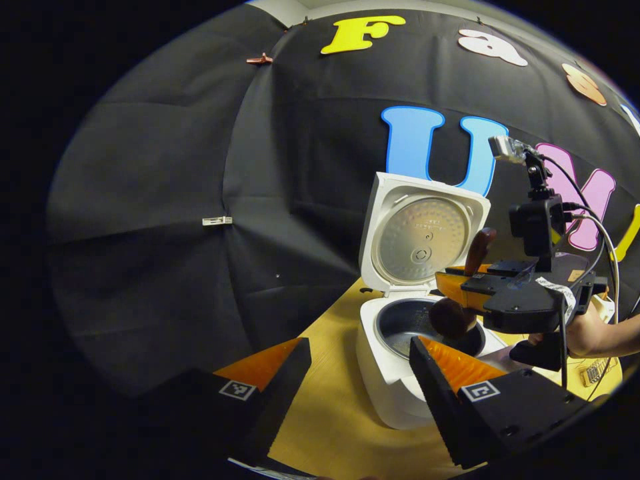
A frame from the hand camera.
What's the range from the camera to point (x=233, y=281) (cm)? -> 69.7 cm
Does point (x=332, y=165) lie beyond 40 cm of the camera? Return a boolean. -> true
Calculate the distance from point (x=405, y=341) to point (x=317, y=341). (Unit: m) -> 0.199 m
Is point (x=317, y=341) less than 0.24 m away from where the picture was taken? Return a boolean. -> false
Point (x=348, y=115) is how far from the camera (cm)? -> 51.2 cm
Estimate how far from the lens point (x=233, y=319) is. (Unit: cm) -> 68.9 cm
